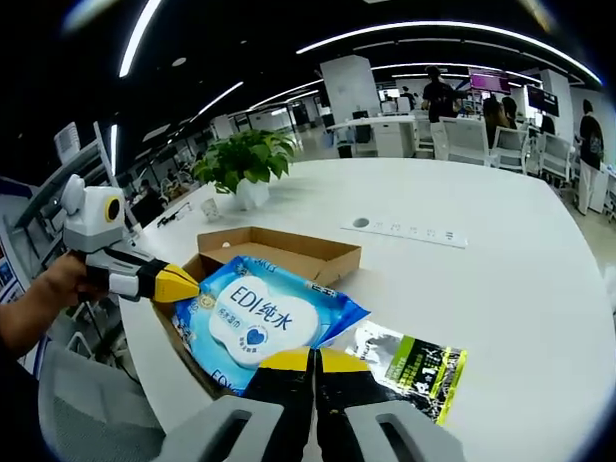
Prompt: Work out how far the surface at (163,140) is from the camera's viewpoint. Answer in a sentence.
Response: In this image, the depth of the surface at (163,140) is roughly 4971 mm.

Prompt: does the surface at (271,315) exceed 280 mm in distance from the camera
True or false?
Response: false

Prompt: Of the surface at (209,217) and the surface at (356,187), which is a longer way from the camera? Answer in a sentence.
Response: Depth comparison of the surface at (209,217) and the surface at (356,187): the farther is the surface at (209,217).

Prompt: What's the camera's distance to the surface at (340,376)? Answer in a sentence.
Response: The camera sees the surface at (340,376) at a depth of 69 mm.

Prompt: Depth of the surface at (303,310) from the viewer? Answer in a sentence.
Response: The distance between the lens and the surface at (303,310) is 156 mm.

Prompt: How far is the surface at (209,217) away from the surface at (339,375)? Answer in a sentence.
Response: A string stretched from the surface at (209,217) to the surface at (339,375) would measure 857 mm.

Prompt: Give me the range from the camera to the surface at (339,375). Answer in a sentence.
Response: From the lens, the surface at (339,375) is about 70 mm away.

